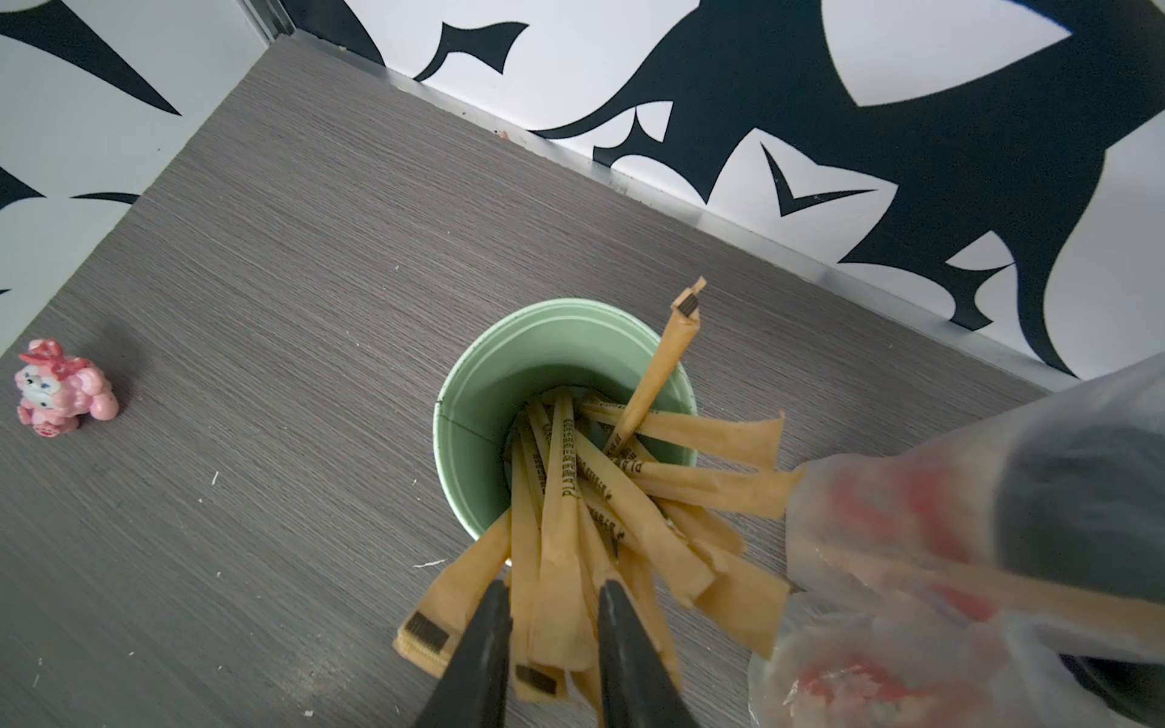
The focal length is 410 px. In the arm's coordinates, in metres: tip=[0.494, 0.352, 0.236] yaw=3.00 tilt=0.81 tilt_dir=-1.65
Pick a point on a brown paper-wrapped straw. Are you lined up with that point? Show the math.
Brown paper-wrapped straw: pixel (560, 633)
Where the gripper would land if lowered straight down: (566, 591)
Gap right in the image ≈ -0.001 m
Gap up in the image ≈ -0.008 m
Image right, in the arm's axes = (cos(yaw), sin(yaw)) = (cos(3.00), sin(3.00)) = (-0.990, 0.141)
Image up, in the arm's axes = (-sin(yaw), cos(yaw)) = (-0.141, -0.990)
Move = gap right · image right + gap up · image up = -0.001 · (-0.990, 0.141) + (-0.008) · (-0.141, -0.990) = (0.002, 0.008) m
New position = tip + move = (0.494, 0.352) + (0.002, 0.008) = (0.496, 0.360) m
Distance to move = √(0.002² + 0.008²) = 0.008 m
Lined up (within 0.02 m)? 0.008 < 0.02, so yes
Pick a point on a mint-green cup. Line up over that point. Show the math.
Mint-green cup: pixel (572, 342)
Where the gripper would land if lowered straight down: (566, 591)
Gap right in the image ≈ -0.002 m
Gap up in the image ≈ 0.096 m
Image right, in the arm's axes = (cos(yaw), sin(yaw)) = (cos(3.00), sin(3.00)) = (-0.990, 0.141)
Image up, in the arm's axes = (-sin(yaw), cos(yaw)) = (-0.141, -0.990)
Move = gap right · image right + gap up · image up = -0.002 · (-0.990, 0.141) + 0.096 · (-0.141, -0.990) = (-0.012, -0.095) m
New position = tip + move = (0.494, 0.352) + (-0.012, -0.095) = (0.482, 0.257) m
Distance to move = √((-0.012)² + (-0.095)²) = 0.096 m
Lined up before the move (within 0.02 m)? 0.096 ≥ 0.02, so no
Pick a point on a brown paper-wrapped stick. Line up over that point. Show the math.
Brown paper-wrapped stick: pixel (431, 633)
Where the gripper would land if lowered straight down: (566, 591)
Gap right in the image ≈ -0.033 m
Gap up in the image ≈ -0.009 m
Image right, in the arm's axes = (cos(yaw), sin(yaw)) = (cos(3.00), sin(3.00)) = (-0.990, 0.141)
Image up, in the arm's axes = (-sin(yaw), cos(yaw)) = (-0.141, -0.990)
Move = gap right · image right + gap up · image up = -0.033 · (-0.990, 0.141) + (-0.009) · (-0.141, -0.990) = (0.034, 0.004) m
New position = tip + move = (0.494, 0.352) + (0.034, 0.004) = (0.528, 0.356) m
Distance to move = √(0.034² + 0.004²) = 0.034 m
Lined up before the move (within 0.02 m)? 0.034 ≥ 0.02, so no
